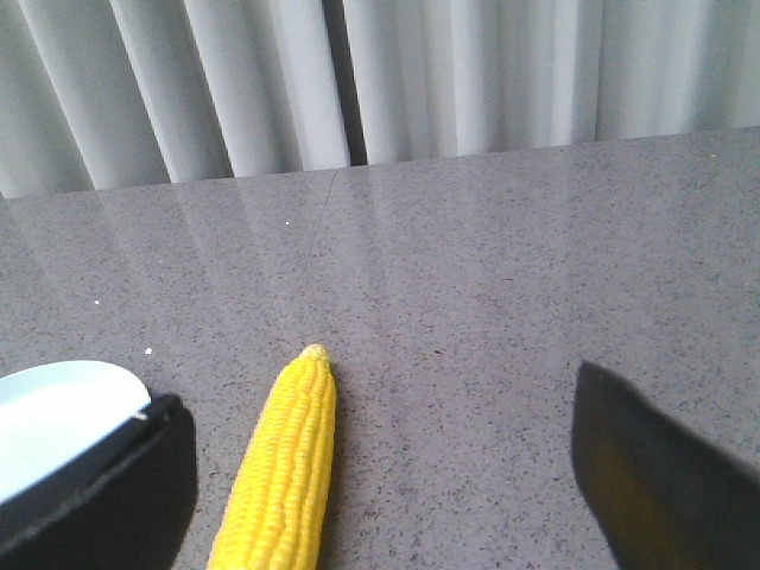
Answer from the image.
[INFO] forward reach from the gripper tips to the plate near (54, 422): 25 centimeters
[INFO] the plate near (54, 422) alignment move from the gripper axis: left: 23 centimeters / down: 17 centimeters
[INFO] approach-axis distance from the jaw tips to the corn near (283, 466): 15 centimeters
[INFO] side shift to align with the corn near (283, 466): left: 5 centimeters
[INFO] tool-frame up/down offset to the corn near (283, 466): down: 13 centimeters
